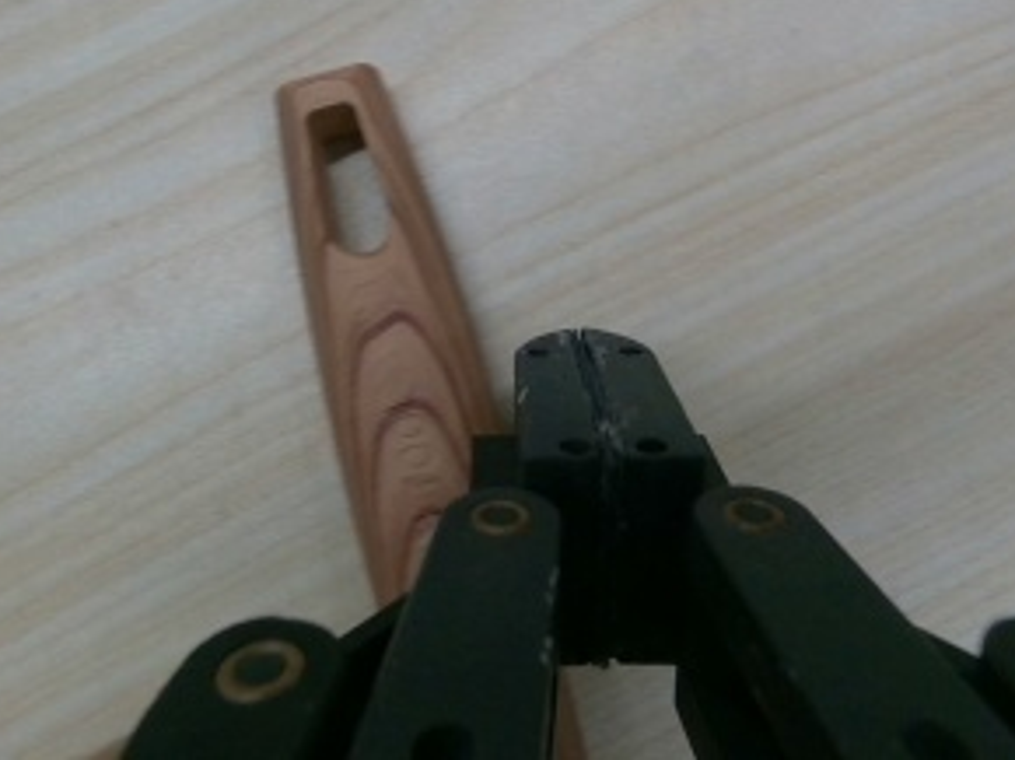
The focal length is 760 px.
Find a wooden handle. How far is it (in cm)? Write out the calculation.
Pixel: (379, 341)
Opposite edges: (317, 345), (467, 313)
Apparent span = √((467 - 317)² + (345 - 313)²) = 153 px
True span ≈ 2.3 cm
Depth = focal length × true span / apparent span = 760 × 2.3 / 153 = 11.4 cm
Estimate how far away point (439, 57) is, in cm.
12.2
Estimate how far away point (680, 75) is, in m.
0.122
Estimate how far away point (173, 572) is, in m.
0.121
